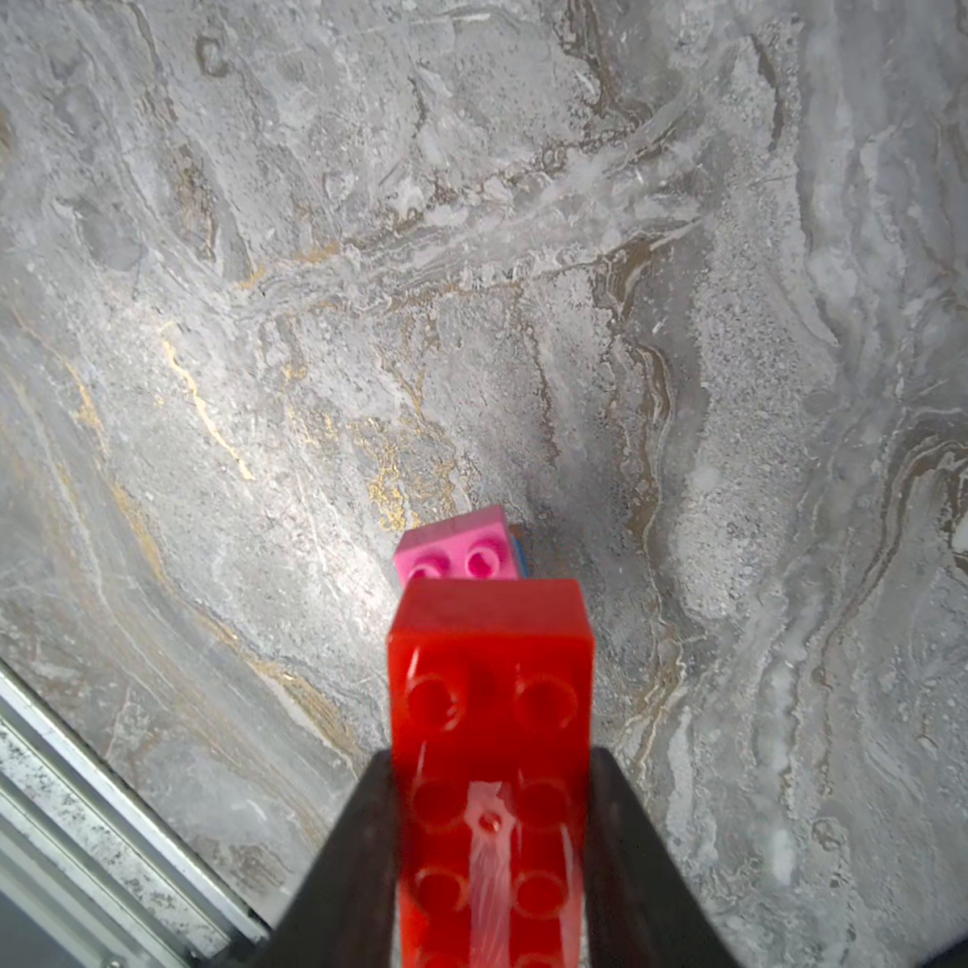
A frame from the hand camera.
Operator: State the gripper-frame displacement from the fingertips to the red toy block located at column 490, row 647. (in m)
Robot: left by 0.00, then up by 0.03, then back by 0.00
